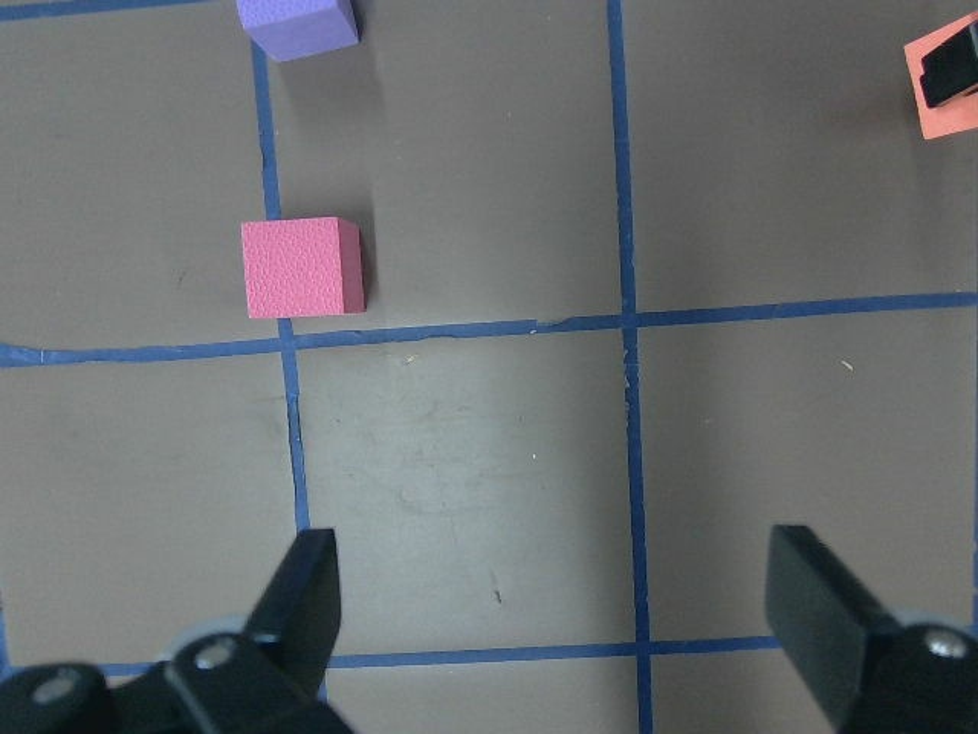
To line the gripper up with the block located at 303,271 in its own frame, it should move 138 millimetres left and 37 millimetres up.
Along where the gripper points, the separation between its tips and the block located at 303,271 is 286 millimetres.
